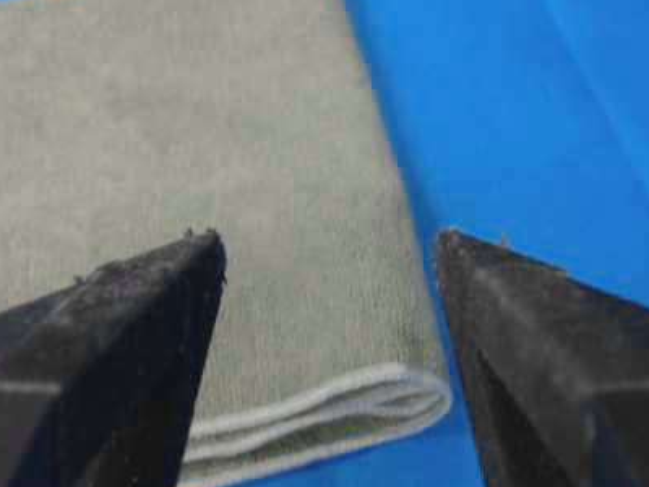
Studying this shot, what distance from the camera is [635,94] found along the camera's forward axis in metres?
0.44

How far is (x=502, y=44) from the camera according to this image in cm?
46.1

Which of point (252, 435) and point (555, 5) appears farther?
point (555, 5)

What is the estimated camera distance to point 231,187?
1.265ft

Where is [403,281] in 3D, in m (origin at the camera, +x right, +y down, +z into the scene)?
(0.027, 0.013, 0.357)

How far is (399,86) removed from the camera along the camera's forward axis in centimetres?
44.5

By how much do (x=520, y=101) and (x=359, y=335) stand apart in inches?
5.93

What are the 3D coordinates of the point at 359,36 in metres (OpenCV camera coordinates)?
(0.015, -0.091, 0.460)

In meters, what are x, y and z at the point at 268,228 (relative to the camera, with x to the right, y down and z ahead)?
(-0.020, -0.005, 0.372)

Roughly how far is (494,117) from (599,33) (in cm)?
7.2

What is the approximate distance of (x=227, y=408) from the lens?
1.093 ft

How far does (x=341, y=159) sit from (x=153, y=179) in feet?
0.23

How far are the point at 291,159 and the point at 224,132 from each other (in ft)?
0.10

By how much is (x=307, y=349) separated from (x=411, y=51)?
173mm

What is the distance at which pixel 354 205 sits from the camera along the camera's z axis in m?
0.38

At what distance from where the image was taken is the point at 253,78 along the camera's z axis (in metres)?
0.42

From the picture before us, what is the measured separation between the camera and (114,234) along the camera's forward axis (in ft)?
1.24

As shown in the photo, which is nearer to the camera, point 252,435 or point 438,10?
point 252,435

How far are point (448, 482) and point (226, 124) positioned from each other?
157 mm

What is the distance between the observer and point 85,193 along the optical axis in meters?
0.39
